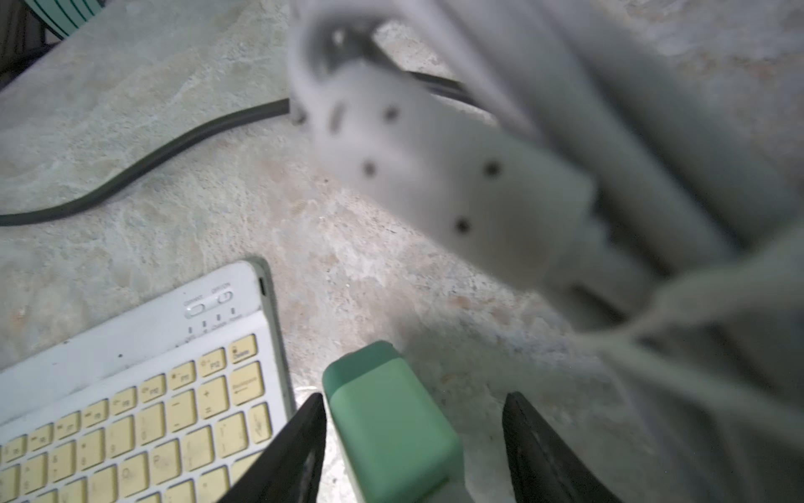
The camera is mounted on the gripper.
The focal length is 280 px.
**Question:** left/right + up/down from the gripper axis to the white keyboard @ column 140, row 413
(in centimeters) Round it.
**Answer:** 13 cm to the left, 4 cm down

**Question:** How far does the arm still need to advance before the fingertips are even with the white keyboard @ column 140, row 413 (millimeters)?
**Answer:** about 23 mm

